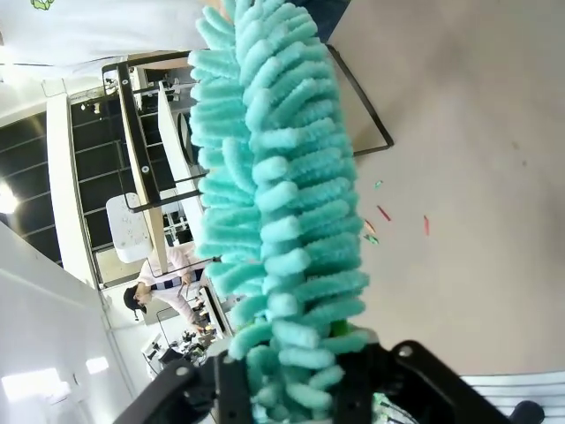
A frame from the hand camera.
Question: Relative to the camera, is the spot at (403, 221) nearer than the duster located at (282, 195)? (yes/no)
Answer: No.

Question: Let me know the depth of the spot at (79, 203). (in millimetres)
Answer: Approximately 5295 mm.

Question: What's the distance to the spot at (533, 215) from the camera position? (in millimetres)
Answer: Approximately 271 mm.

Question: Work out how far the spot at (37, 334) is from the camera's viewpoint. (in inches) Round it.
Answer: Approximately 89 in.

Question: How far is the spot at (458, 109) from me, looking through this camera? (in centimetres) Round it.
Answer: Approximately 32 cm.

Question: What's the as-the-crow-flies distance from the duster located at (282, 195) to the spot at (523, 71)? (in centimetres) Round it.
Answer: Approximately 31 cm.

